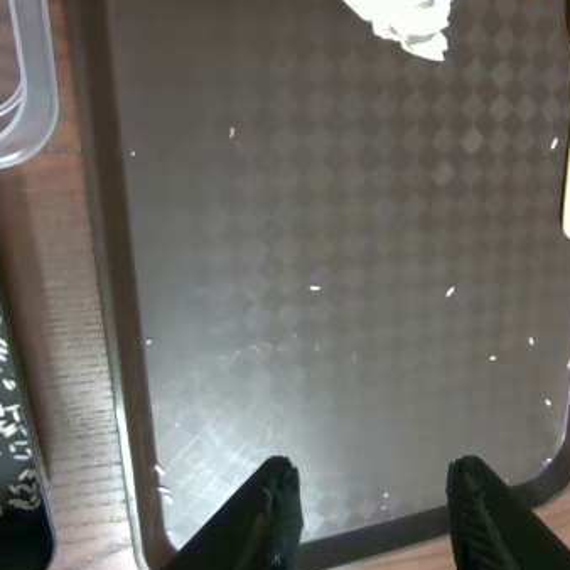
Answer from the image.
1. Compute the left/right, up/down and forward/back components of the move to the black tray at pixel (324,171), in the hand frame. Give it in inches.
Left: 0.9 inches, up: 0.2 inches and forward: 8.1 inches
